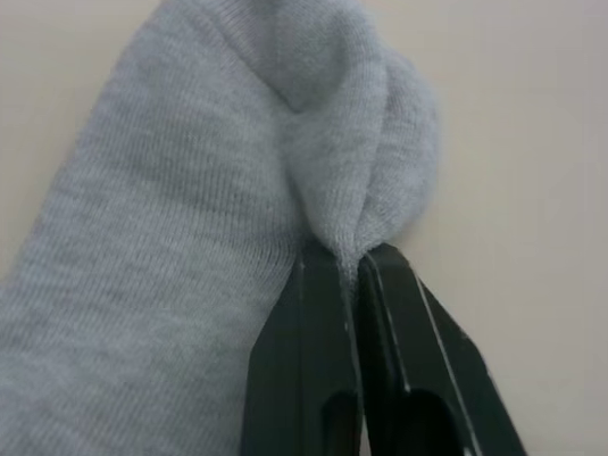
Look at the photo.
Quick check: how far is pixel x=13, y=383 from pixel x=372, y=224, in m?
0.067

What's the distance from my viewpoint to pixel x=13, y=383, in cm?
7.2

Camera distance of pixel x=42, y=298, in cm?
7.8

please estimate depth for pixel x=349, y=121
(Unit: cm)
8.9

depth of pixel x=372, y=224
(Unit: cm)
8.5

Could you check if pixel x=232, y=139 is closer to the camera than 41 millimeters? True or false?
false

